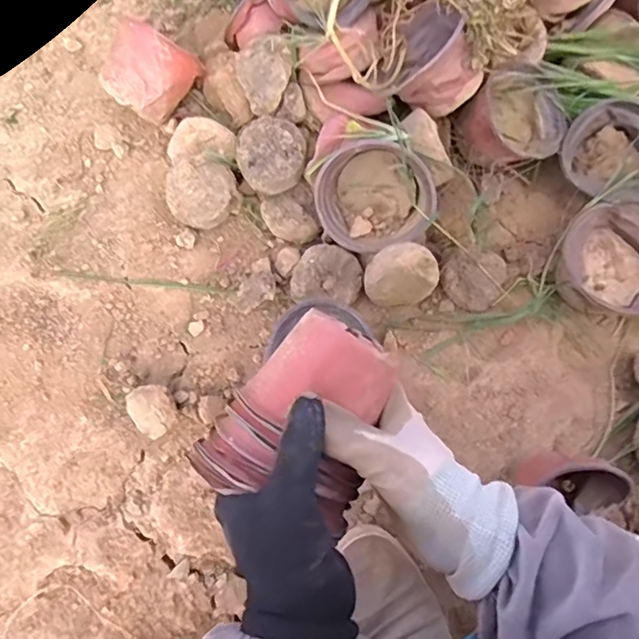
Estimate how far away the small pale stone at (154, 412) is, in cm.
50.6
